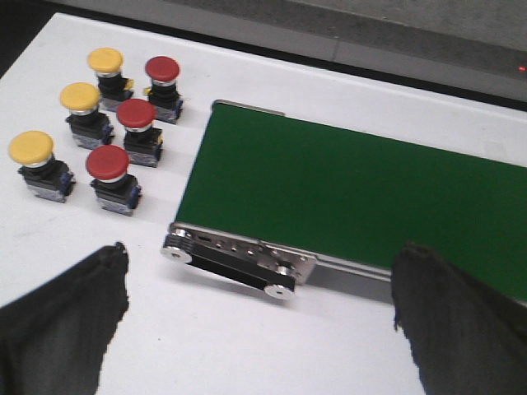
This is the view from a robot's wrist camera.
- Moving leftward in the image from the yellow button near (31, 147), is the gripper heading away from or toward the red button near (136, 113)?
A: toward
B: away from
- B
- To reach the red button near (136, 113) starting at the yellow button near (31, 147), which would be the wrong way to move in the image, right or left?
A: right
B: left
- B
